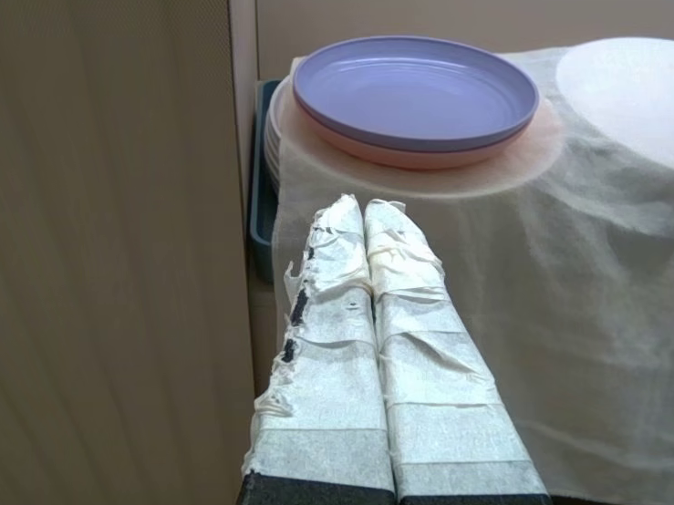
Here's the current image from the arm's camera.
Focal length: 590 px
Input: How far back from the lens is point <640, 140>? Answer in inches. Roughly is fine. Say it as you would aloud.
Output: Twenty inches
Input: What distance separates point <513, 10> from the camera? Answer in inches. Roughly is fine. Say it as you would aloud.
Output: Twenty-seven inches
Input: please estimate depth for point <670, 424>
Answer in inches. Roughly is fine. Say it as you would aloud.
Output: Nineteen inches
